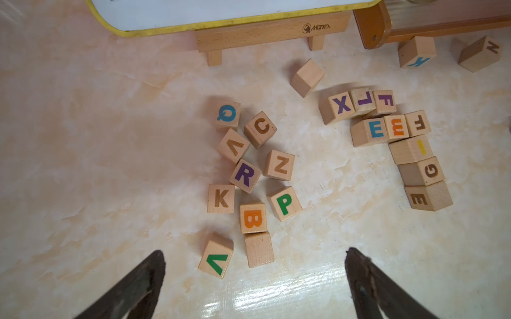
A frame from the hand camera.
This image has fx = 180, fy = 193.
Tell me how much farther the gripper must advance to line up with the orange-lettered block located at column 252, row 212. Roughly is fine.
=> approx. 9 centimeters
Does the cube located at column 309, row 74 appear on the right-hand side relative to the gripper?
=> yes
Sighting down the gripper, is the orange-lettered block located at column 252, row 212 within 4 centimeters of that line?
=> no
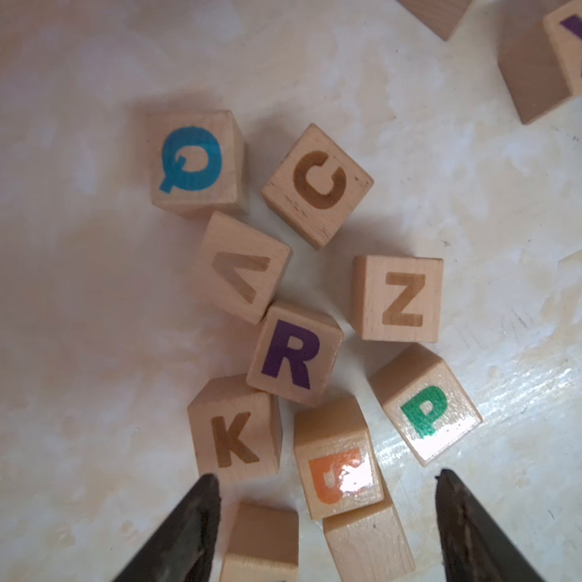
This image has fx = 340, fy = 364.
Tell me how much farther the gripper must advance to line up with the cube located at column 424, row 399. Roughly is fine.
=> approx. 4 centimeters
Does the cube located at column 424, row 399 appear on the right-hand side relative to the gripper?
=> yes
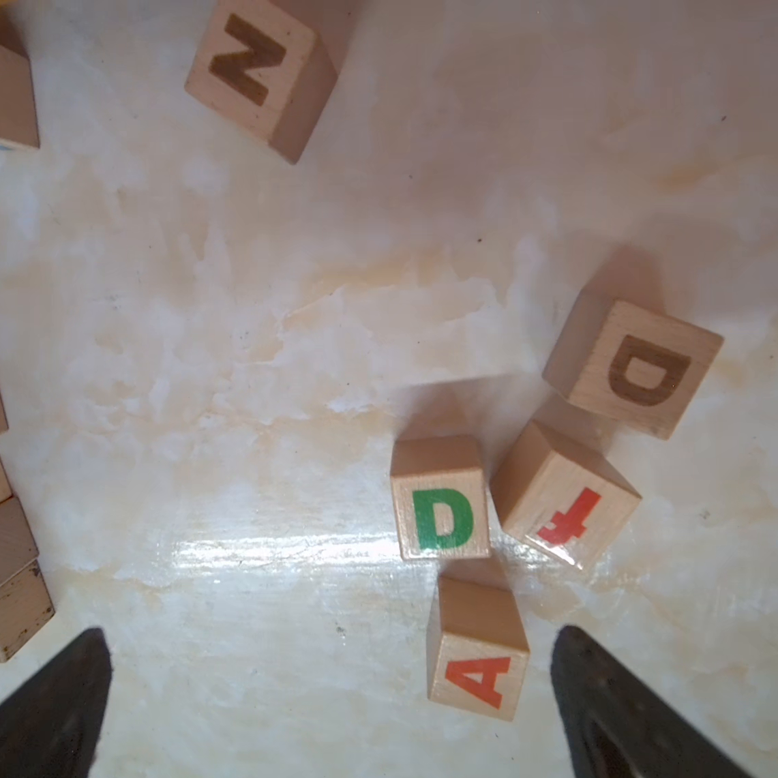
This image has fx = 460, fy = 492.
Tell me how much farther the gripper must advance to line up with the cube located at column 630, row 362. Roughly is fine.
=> approx. 5 centimeters
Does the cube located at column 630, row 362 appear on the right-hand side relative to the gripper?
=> yes
